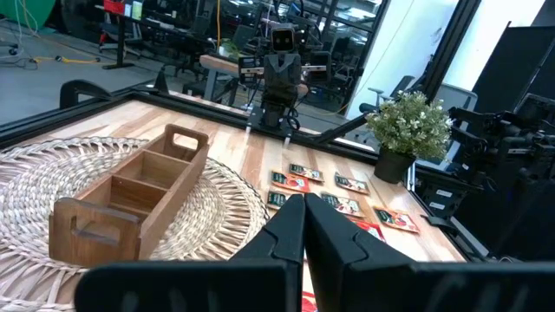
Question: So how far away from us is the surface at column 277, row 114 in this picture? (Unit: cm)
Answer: Around 74.2 centimetres.

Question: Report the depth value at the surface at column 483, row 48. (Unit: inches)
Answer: The camera is 133.0 inches from the surface at column 483, row 48.

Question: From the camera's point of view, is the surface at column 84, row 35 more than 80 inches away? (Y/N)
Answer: Y

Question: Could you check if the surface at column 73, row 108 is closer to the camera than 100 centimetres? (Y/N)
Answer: Y

